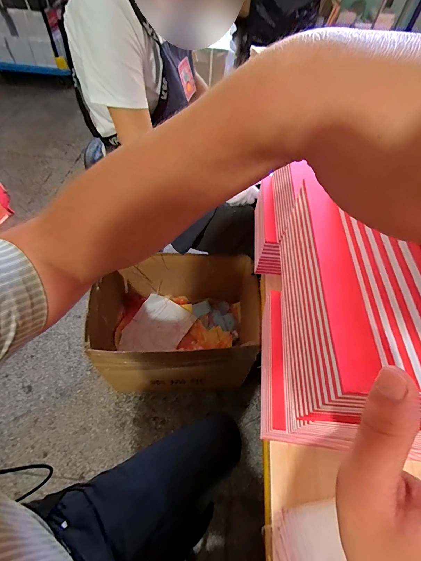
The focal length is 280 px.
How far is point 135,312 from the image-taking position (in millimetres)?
1250

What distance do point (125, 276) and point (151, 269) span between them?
113 millimetres

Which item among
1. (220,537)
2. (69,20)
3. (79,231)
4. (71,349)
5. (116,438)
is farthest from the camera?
(71,349)

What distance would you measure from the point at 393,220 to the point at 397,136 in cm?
3.1

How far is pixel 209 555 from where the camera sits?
0.915m

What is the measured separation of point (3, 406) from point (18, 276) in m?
1.236

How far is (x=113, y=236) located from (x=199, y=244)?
0.797 m

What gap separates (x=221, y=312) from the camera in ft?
4.141

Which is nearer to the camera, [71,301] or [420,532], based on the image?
[420,532]

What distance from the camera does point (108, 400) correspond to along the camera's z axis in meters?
1.148

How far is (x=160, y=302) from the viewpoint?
1.253m

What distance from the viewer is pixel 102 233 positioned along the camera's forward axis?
203mm

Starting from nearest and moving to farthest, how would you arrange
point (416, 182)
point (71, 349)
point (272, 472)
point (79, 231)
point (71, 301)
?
point (416, 182) < point (79, 231) < point (71, 301) < point (272, 472) < point (71, 349)

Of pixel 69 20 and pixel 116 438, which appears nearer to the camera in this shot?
pixel 69 20

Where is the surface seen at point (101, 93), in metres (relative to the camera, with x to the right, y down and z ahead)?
(-0.232, -0.397, 0.592)

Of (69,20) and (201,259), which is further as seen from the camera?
(201,259)

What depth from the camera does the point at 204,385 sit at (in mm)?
1138

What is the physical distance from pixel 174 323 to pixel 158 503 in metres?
0.757

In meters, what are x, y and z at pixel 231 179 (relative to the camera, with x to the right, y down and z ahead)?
(0.012, -0.055, 0.151)

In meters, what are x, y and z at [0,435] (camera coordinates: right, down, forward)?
(-0.800, 0.590, 1.061)

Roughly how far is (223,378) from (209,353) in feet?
0.946

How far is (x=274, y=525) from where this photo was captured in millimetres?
372

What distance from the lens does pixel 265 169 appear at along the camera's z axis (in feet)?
0.471
